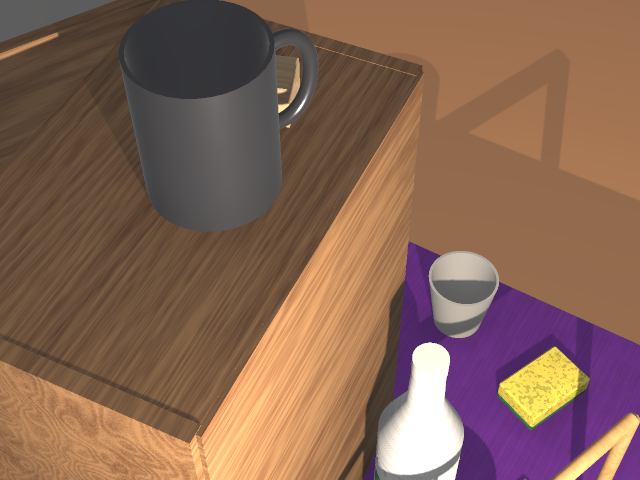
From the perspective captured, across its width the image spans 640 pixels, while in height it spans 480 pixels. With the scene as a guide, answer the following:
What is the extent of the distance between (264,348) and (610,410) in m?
0.644

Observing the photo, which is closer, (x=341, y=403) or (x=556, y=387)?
(x=341, y=403)

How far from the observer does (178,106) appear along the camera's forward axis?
52.8cm

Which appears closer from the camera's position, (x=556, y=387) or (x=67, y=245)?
(x=67, y=245)

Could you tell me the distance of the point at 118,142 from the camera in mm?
658

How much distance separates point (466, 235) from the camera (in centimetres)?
204.1

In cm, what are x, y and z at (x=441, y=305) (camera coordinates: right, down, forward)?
(13.7, 7.4, 110.5)

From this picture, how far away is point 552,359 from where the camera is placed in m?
1.101

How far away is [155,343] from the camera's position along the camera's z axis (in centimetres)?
55.4

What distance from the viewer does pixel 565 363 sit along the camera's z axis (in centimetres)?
109.8

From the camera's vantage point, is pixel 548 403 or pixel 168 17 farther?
pixel 548 403

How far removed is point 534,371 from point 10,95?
0.640 meters

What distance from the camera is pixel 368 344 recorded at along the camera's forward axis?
83.3 centimetres

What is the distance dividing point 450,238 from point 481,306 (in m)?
0.951

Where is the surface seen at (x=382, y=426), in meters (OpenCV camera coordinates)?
(0.055, 0.164, 0.860)

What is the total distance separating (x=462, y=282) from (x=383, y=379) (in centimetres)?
25.1

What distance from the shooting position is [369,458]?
1030 millimetres
